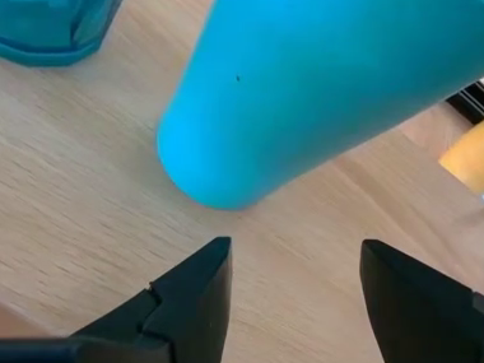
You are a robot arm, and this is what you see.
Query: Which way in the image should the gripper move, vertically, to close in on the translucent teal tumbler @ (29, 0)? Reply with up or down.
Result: up
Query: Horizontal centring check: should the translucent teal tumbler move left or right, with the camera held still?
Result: right
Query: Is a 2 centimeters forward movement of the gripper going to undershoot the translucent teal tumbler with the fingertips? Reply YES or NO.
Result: YES
